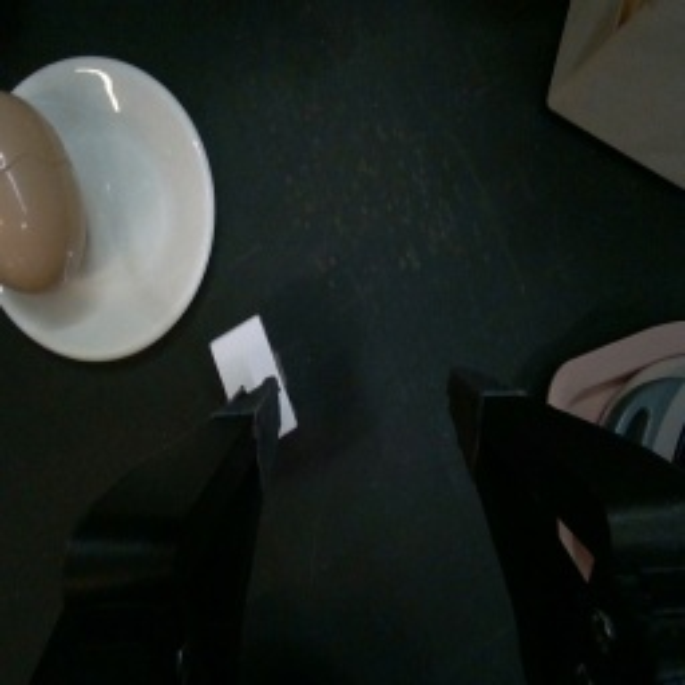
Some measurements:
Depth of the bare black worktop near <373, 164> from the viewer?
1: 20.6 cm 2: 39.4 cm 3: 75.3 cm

1

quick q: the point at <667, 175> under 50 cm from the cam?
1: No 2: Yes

2

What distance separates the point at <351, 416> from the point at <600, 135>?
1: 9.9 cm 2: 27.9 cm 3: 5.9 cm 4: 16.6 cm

4

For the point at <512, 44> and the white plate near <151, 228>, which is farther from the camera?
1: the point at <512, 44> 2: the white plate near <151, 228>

1

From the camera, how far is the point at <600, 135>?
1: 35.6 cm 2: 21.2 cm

2

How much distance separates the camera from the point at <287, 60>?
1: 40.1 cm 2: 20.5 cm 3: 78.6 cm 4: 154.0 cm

2

